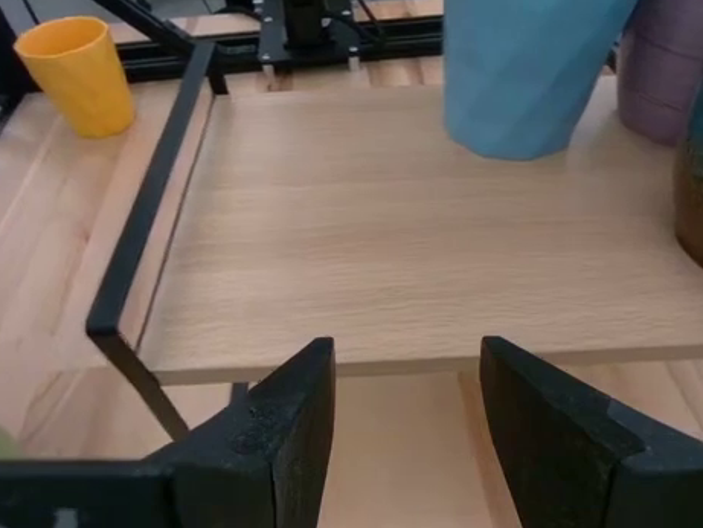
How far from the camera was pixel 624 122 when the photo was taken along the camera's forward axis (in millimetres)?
285

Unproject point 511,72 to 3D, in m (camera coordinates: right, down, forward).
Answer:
(0.075, -0.090, 0.229)

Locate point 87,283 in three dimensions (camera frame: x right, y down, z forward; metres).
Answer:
(-0.223, 0.016, 0.423)

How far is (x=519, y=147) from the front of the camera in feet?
0.855

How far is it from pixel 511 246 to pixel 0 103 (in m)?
0.650

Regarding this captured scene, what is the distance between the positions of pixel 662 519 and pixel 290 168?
0.247 m

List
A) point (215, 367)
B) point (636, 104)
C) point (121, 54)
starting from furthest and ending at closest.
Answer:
point (121, 54) → point (636, 104) → point (215, 367)

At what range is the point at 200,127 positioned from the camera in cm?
28.4

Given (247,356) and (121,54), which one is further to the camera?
(121,54)

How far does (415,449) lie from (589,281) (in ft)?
0.532

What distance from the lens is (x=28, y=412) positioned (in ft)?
1.138

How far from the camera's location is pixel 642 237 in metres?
0.229

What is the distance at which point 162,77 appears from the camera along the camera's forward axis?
641 mm

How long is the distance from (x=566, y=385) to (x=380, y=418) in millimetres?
265

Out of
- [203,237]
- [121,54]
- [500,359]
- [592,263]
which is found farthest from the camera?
[121,54]

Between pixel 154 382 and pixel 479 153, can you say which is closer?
pixel 154 382

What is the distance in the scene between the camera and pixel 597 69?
0.232 meters

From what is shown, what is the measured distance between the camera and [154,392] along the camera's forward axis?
7.89 inches

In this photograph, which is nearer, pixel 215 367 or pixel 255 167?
pixel 215 367

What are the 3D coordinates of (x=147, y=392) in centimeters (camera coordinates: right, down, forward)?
(-8.2, 5.2, 20.0)

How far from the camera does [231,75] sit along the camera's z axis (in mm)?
642

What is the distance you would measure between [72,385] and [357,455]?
0.698 feet

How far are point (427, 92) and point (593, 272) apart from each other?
16.5 cm
